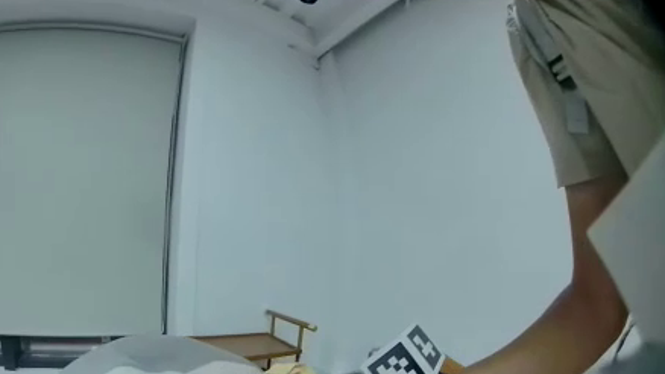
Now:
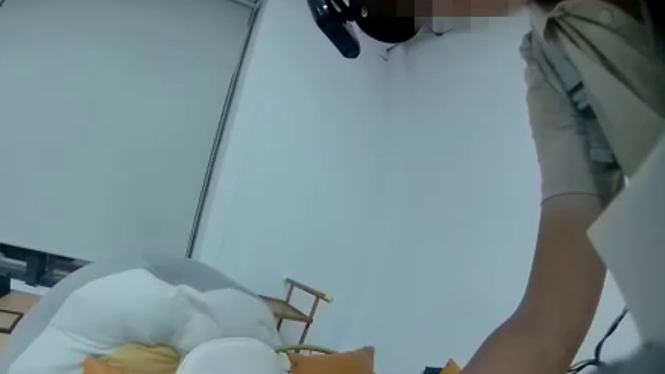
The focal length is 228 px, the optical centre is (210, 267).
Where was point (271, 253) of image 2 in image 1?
[244, 289]
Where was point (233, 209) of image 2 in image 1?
[198, 256]
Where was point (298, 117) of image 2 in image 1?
[244, 149]
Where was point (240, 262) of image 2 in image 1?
[216, 305]
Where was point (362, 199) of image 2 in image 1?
[320, 214]
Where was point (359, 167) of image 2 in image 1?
[311, 184]
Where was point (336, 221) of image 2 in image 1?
[300, 241]
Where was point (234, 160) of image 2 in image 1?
[189, 207]
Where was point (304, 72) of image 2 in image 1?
[242, 100]
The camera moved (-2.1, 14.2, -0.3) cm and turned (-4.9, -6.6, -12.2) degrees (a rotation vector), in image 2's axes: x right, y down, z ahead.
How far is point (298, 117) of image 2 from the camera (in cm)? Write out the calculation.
In image 1: (244, 149)
Lens distortion: too large to triangulate
Depth ≈ 107.5 cm
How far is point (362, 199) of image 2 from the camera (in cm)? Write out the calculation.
In image 1: (320, 214)
Lens distortion: too large to triangulate
Depth ≈ 125.5 cm
